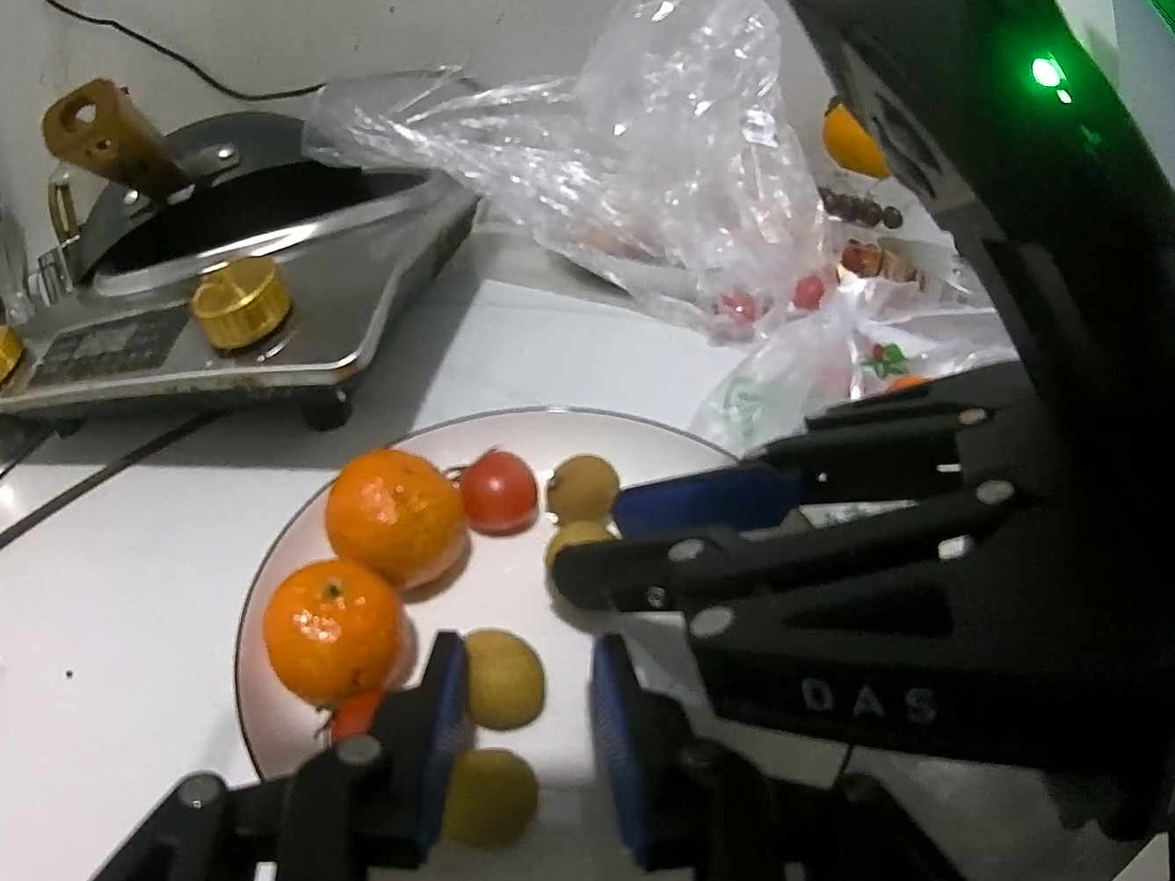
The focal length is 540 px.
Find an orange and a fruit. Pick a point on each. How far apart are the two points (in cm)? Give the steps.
Orange: pixel (393, 509), depth ≈ 14.9 cm
Fruit: pixel (334, 621), depth ≈ 12.6 cm
Offset in the image plane ≈ 3.0 cm
Depth offset = 14.9 − 12.6 = 2.3 cm
Distance = √(offset in the image plane² + depth offset²) = √(3.0² + 2.3²) = 3.8 cm
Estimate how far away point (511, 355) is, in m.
0.310
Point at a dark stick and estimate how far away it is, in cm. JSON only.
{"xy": [85, 486], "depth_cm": 23.4}
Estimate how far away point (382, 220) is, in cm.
27.2
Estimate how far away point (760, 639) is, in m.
0.068
